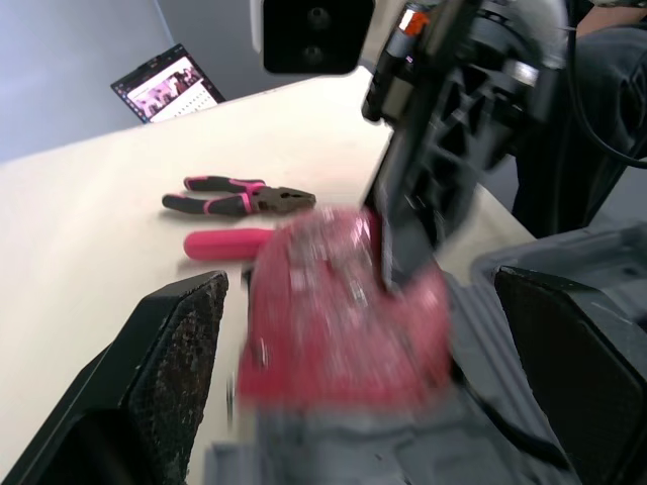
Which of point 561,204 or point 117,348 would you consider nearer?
point 117,348

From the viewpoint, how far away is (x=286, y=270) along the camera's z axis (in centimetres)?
11.2

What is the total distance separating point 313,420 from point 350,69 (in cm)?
15.6

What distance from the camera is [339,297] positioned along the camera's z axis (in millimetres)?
107

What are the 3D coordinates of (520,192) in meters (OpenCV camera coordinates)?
(0.365, -0.092, 0.747)

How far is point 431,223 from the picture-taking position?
114 millimetres

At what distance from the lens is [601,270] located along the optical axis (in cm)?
22.0

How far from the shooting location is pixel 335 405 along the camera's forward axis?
3.75 inches

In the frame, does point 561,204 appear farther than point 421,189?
Yes

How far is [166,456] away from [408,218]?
0.080 metres

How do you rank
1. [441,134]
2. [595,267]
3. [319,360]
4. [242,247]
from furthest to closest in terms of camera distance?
[242,247]
[595,267]
[441,134]
[319,360]

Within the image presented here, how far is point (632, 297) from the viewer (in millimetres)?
195

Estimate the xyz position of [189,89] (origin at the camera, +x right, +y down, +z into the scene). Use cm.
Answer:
(-33.6, -37.5, 98.0)

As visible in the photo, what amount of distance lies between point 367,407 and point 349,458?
0.309 feet

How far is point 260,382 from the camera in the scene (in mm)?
99

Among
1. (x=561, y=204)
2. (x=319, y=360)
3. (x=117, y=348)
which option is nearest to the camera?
(x=117, y=348)

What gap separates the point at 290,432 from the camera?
0.184 meters

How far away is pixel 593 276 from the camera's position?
8.51 inches

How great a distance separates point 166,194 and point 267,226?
0.144 meters

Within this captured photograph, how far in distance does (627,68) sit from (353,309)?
711 millimetres

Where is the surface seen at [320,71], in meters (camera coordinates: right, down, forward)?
(-0.002, -0.069, 0.161)

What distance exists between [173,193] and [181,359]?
33.4 cm

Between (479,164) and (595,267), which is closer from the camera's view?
(479,164)
